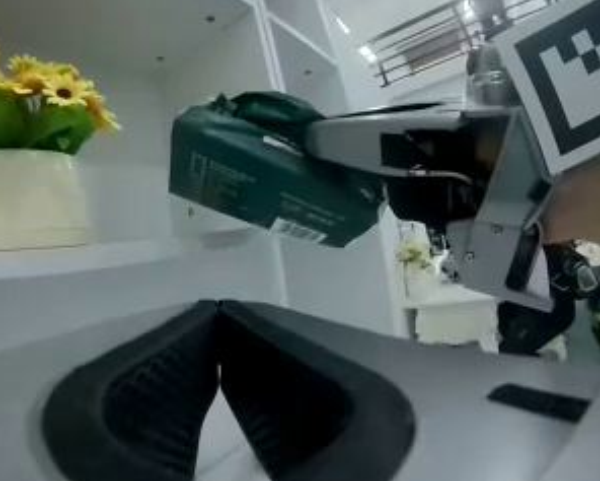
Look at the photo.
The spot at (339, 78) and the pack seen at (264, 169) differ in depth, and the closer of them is the pack seen at (264, 169).
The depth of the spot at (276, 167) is 8 inches.
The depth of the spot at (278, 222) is 9 inches.
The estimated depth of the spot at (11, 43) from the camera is 9 inches.
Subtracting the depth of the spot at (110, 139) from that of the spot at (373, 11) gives 144 inches.
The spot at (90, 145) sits 14 inches from the camera.
